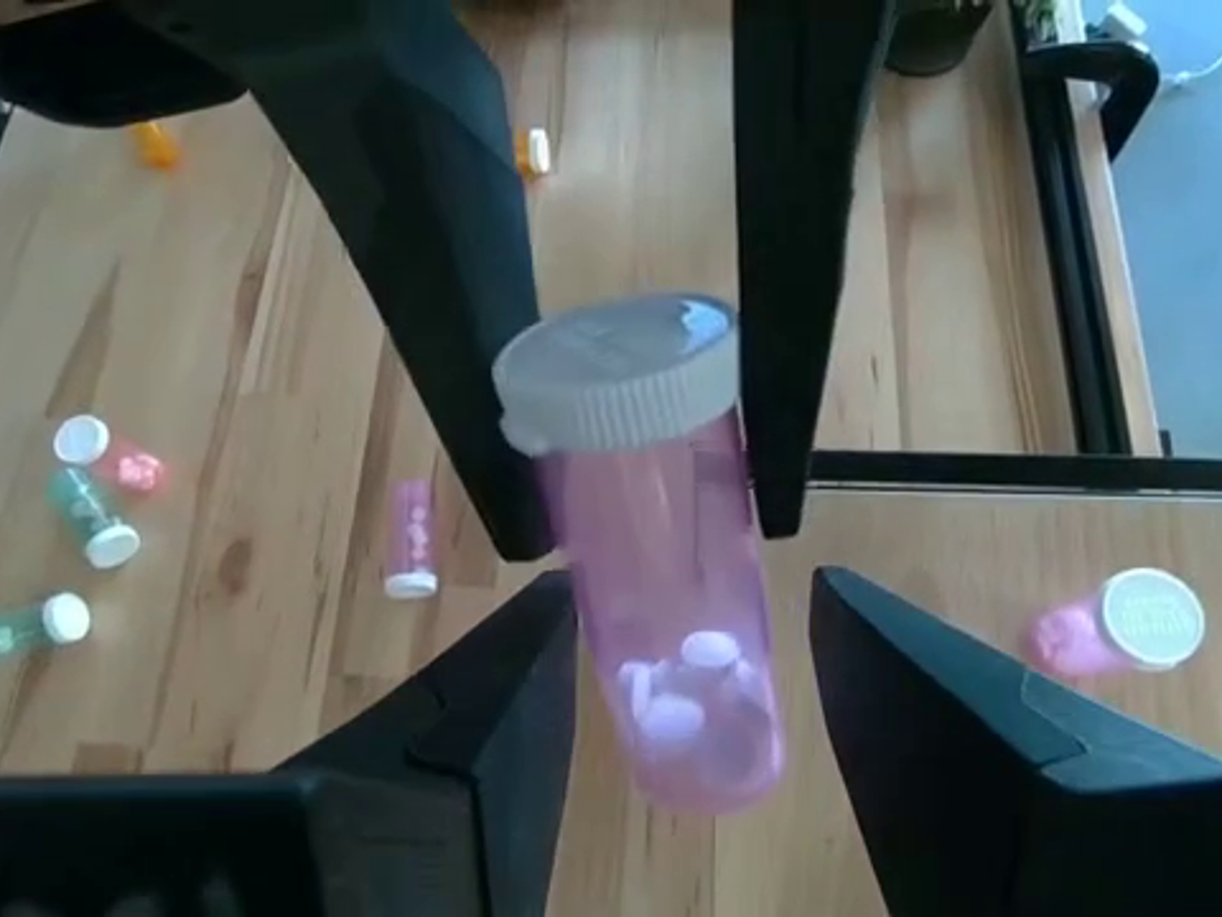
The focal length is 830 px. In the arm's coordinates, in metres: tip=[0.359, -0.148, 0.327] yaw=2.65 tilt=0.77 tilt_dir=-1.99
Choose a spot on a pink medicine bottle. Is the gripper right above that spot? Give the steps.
Pink medicine bottle: at (665, 612)
Going straight down, the gripper lands at: (711, 600)
Offset right in the image ~ -0.006 m
Offset up in the image ~ -0.004 m
Image right, in the arm's axes = (cos(yaw), sin(yaw)) = (cos(2.65), sin(2.65)) = (-0.882, 0.472)
Image up, in the arm's axes = (-sin(yaw), cos(yaw)) = (-0.472, -0.882)
Move = offset right * image right + offset up * image up = -0.006 * (-0.882, 0.472) + (-0.004) * (-0.472, -0.882) = (0.007, 0.001) m
Target = tip + move = (0.359, -0.148) + (0.007, 0.001) = (0.366, -0.147) m
Length of the move = sqrt(0.007**2 + 0.001**2) = 0.007 m
Lined up (within 0.02 m)? 0.007 < 0.02, so yes
